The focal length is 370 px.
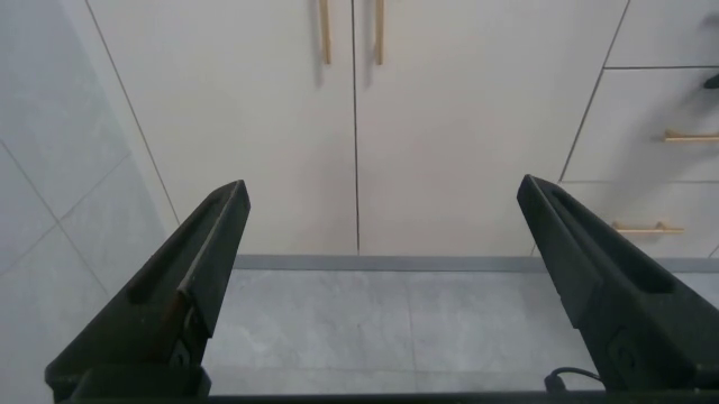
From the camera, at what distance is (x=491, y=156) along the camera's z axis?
70.6 centimetres

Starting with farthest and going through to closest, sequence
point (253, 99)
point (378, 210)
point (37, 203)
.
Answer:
point (378, 210) > point (253, 99) > point (37, 203)

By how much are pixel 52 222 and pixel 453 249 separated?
0.77 meters

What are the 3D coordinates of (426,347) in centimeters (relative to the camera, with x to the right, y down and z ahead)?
(15.5, 31.7, 81.9)

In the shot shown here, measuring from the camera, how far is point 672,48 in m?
0.58

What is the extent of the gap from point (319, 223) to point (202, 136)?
0.30 meters

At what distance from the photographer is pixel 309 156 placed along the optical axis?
71.5 cm

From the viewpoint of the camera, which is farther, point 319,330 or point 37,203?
point 319,330

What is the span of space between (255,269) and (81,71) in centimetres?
59.5

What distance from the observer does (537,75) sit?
0.60 metres

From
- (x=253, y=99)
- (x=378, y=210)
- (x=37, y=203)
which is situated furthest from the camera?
(x=378, y=210)

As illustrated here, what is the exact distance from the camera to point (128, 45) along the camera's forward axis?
0.59 metres

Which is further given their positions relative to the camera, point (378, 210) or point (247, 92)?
point (378, 210)

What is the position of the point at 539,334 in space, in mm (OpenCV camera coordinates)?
(422, 298, 838)

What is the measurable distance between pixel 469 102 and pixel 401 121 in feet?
0.40

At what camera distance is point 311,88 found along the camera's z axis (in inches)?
24.66

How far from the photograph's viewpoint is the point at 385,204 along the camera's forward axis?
0.79 meters

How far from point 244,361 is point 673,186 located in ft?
3.20

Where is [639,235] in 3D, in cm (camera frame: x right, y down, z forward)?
(64.9, 6.7, 82.9)

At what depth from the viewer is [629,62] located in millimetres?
587

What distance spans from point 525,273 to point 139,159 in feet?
3.13

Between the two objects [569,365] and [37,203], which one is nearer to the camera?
[37,203]

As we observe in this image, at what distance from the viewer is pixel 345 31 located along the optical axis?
568 mm
